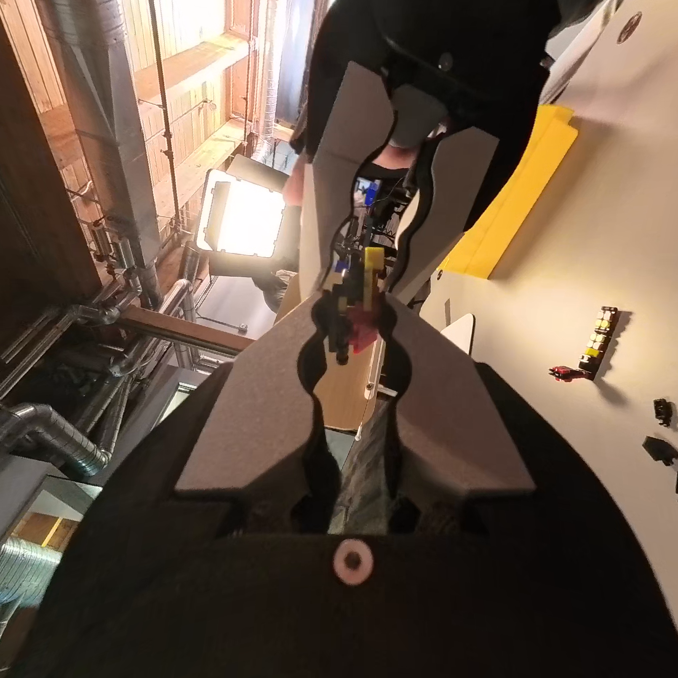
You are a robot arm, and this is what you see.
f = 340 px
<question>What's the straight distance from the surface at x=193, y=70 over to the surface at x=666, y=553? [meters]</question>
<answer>5.2</answer>
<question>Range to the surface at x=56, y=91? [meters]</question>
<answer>2.8</answer>
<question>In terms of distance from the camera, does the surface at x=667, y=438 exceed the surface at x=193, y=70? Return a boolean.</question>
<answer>False</answer>
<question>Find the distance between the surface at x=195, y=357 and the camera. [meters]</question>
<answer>4.9</answer>
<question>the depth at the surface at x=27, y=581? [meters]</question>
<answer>3.3</answer>
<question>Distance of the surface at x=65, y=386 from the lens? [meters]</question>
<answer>3.5</answer>
